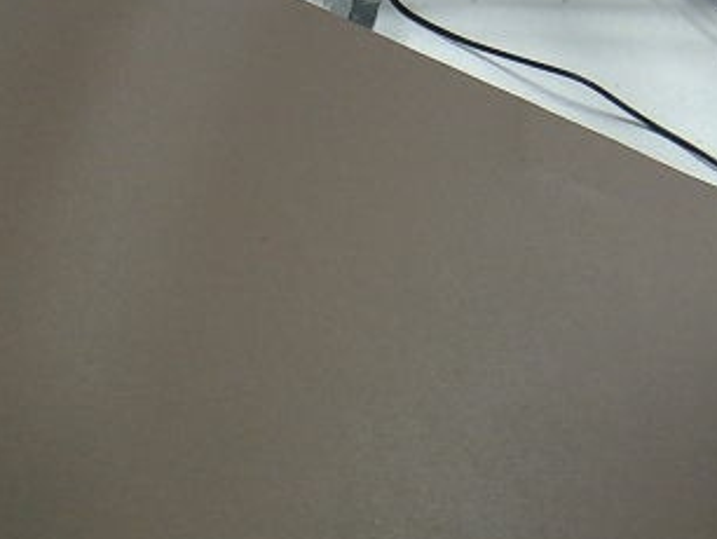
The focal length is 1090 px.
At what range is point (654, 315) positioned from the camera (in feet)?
1.25

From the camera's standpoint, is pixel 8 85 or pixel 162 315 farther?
pixel 8 85

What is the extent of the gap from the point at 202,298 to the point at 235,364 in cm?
2.2

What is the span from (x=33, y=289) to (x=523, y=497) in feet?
0.49

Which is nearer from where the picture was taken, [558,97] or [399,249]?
[399,249]

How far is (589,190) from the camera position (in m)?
0.41

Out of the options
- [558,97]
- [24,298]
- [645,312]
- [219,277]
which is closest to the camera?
[24,298]

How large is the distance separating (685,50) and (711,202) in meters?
0.31

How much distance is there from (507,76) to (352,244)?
30.6cm

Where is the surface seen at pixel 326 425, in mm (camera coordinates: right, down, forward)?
(-9, 43, 299)

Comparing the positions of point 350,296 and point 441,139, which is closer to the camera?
point 350,296

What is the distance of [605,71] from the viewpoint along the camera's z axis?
2.178 ft

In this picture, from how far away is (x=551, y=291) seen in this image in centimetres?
36.8

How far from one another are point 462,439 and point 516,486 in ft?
0.07

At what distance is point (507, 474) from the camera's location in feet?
1.03

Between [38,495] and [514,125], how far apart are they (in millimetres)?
234

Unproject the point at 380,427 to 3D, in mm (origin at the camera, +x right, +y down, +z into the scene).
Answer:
(6, 44, 306)

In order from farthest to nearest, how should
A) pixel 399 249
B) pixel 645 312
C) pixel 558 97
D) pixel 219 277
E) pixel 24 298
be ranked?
pixel 558 97 → pixel 645 312 → pixel 399 249 → pixel 219 277 → pixel 24 298

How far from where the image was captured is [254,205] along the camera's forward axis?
1.101 ft

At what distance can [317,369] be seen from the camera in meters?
0.31

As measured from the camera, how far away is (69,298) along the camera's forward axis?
0.940ft

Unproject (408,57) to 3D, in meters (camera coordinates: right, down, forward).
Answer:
(0.018, -0.077, 0.410)

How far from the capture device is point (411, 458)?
0.998ft
